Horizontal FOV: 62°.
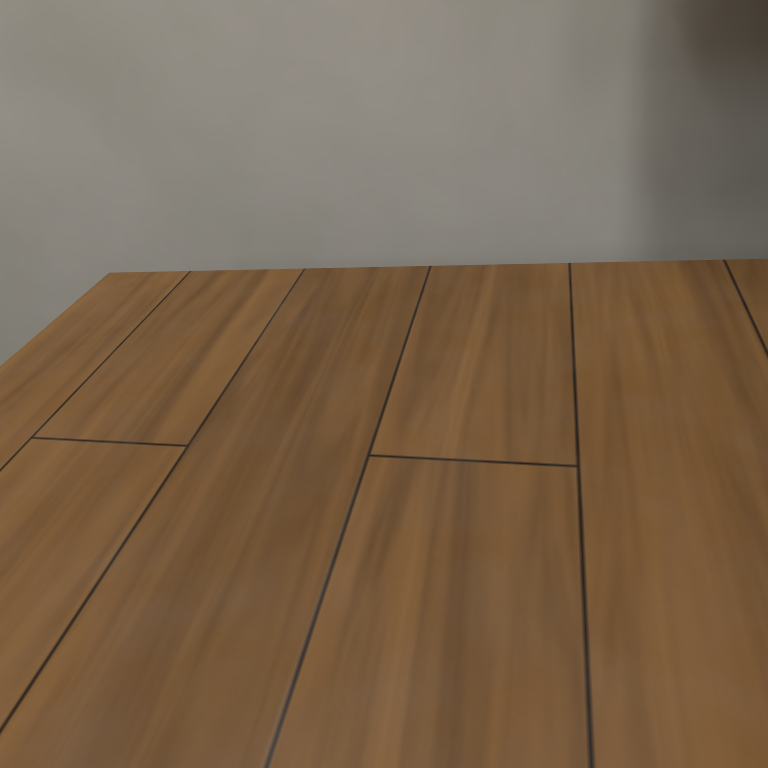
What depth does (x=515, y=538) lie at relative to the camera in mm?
318

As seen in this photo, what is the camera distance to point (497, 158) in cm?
70.2

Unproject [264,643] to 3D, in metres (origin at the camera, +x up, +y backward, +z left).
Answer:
(-0.117, -0.288, 0.054)

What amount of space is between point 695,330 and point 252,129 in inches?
21.25

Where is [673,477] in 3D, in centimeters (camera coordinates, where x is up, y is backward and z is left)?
(-4.9, -33.7, -15.3)

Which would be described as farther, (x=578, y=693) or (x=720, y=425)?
(x=720, y=425)

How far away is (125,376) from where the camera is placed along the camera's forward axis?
48.7cm

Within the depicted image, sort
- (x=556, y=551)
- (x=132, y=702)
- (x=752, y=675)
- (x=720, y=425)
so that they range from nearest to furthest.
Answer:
(x=752, y=675), (x=132, y=702), (x=556, y=551), (x=720, y=425)

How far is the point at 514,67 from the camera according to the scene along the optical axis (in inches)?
25.38

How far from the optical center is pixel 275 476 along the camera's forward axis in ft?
1.234

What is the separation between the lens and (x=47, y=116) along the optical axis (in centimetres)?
78.3

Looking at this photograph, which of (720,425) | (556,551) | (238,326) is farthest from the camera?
(238,326)

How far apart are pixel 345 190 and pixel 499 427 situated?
1.540 ft

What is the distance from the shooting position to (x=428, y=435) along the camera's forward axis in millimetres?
388

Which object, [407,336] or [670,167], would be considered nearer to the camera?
[407,336]

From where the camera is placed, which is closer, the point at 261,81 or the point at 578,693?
the point at 578,693

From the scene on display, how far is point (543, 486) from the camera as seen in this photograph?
0.343 m

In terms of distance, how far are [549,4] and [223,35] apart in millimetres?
339

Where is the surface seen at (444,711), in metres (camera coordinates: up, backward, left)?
(-0.130, -0.254, -0.024)

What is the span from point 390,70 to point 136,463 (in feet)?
1.618

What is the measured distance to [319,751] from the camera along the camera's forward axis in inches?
9.74

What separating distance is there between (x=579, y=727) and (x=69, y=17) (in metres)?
0.826

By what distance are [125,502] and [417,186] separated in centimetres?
50.9
